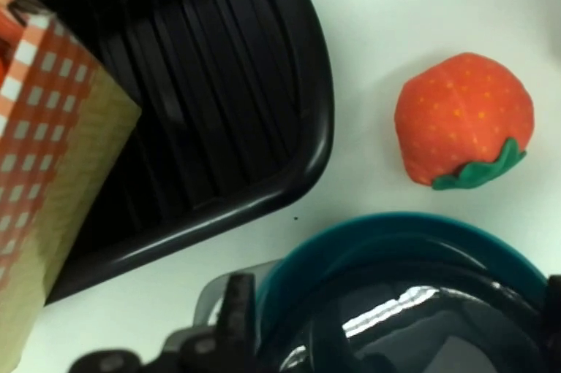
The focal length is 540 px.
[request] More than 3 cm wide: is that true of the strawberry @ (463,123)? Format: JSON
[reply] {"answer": true}
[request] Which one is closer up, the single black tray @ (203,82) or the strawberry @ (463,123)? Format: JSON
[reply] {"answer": "strawberry"}
